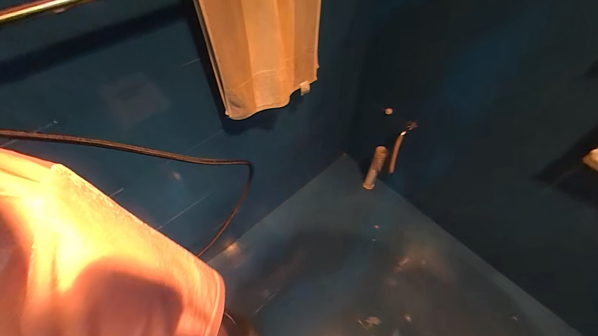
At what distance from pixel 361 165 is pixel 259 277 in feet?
2.862

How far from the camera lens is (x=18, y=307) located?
11.5cm

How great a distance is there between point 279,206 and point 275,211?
1.33 inches

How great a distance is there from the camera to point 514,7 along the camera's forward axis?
809 millimetres

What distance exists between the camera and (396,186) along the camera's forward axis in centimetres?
181.1

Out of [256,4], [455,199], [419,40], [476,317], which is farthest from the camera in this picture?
[455,199]

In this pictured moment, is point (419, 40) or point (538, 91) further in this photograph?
point (538, 91)

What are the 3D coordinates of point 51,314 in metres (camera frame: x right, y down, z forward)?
(-0.113, 0.067, 0.124)

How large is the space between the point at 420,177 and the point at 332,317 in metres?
1.006

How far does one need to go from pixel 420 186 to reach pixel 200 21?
1585mm

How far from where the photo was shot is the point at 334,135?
5.117 feet

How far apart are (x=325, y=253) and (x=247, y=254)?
1.290 ft

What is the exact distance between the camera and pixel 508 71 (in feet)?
3.522

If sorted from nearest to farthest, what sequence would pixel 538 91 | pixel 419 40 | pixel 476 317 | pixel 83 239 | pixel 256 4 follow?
pixel 83 239, pixel 256 4, pixel 419 40, pixel 538 91, pixel 476 317

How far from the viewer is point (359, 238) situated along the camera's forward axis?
4.398 feet

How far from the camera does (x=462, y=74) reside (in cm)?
111.7

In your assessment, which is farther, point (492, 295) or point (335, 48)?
point (492, 295)

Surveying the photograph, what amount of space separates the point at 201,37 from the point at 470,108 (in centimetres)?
124.6

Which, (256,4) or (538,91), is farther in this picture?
(538,91)

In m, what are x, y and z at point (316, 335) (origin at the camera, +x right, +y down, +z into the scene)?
(0.078, 0.731, 1.181)

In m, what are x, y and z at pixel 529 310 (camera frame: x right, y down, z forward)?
(1.064, 0.660, 1.252)

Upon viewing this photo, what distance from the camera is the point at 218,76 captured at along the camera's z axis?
2.186 ft

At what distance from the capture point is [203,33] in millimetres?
599
